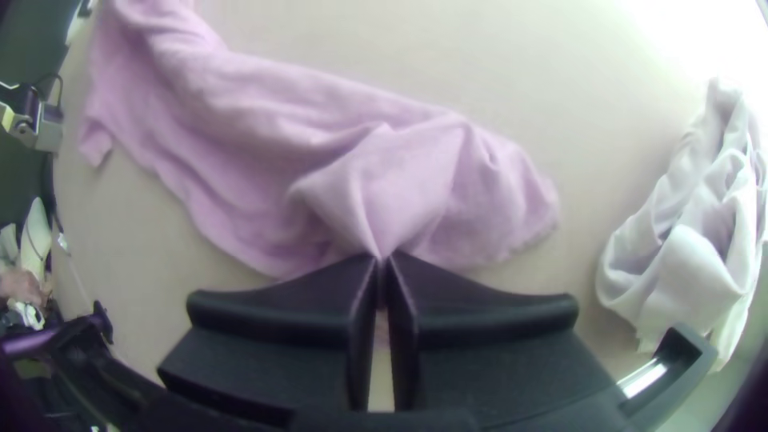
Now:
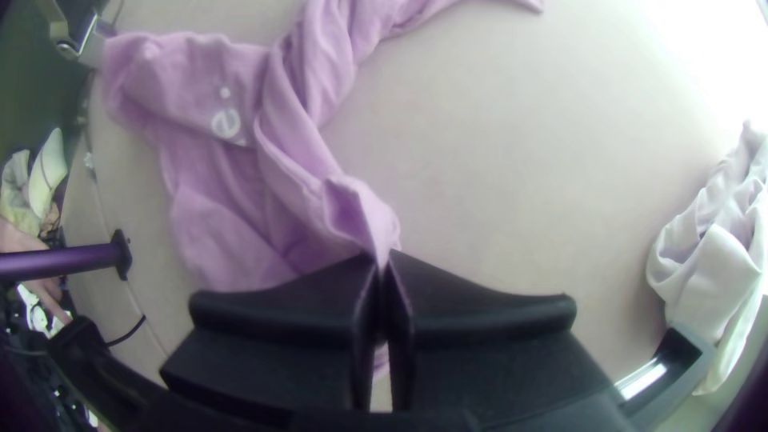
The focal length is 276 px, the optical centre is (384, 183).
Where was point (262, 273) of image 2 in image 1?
hidden
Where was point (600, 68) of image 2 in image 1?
[499, 63]
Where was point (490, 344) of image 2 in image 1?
on the gripper
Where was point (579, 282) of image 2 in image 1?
hidden
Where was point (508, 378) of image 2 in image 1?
on the gripper
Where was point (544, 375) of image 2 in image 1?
on the gripper
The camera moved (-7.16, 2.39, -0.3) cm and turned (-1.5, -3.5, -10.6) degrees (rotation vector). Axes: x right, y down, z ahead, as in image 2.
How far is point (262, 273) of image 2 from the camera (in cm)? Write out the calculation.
Match in image 1: hidden, so can't triangulate
Estimated depth ~ 15.4 cm
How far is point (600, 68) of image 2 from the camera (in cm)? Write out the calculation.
Match in image 1: (499, 63)
Lens distortion: too large to triangulate
Estimated depth ~ 15.1 cm
